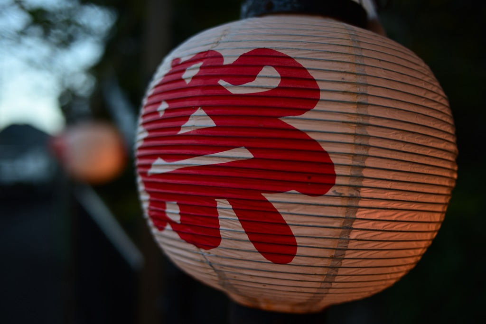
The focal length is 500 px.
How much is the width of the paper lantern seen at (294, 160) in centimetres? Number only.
26.0
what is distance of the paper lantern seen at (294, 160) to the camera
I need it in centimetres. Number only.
39.0
